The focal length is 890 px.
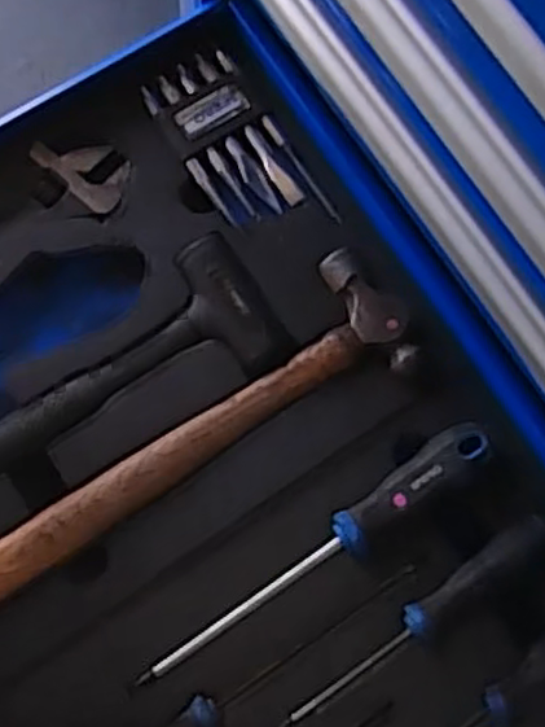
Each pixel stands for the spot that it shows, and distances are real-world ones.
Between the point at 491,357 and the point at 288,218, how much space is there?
157 mm

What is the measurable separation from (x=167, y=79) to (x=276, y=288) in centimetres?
16.7

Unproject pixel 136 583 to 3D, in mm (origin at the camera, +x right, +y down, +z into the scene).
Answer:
(-81, 128, 532)

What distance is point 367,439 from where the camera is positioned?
0.56 metres

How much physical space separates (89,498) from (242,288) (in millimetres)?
160

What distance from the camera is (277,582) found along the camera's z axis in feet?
1.78

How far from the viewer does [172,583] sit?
21.08 inches

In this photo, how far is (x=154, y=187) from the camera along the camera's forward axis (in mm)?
576

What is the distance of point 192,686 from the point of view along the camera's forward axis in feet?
1.74

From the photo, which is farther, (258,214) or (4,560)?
(258,214)

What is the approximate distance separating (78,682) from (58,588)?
0.176 ft

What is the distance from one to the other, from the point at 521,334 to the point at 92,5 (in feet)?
3.33

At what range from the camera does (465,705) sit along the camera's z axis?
0.54m

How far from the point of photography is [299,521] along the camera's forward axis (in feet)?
1.80

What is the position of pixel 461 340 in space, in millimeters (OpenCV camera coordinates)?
(118, -16, 563)

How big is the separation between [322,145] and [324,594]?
28.2 centimetres

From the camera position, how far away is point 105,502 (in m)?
0.54

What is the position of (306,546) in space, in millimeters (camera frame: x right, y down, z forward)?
(20, 109, 547)

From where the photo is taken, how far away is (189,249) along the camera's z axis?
568mm
